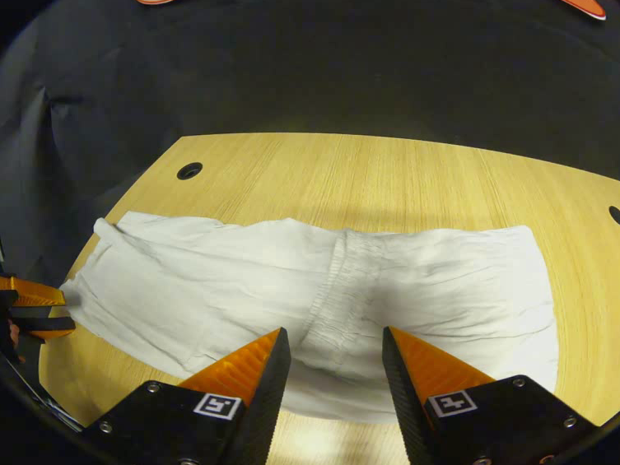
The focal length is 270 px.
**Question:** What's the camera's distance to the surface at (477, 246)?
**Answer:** It's roughly 25.1 cm from the lens.

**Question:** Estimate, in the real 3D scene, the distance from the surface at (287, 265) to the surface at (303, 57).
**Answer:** Just about 34.9 cm.

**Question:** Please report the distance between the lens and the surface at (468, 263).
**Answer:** Around 23.9 cm.

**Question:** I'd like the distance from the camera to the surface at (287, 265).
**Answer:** That's 29.3 cm.

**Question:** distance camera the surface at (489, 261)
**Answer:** Roughly 23.3 cm from the viewpoint.

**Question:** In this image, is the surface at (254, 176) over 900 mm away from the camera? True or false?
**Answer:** False

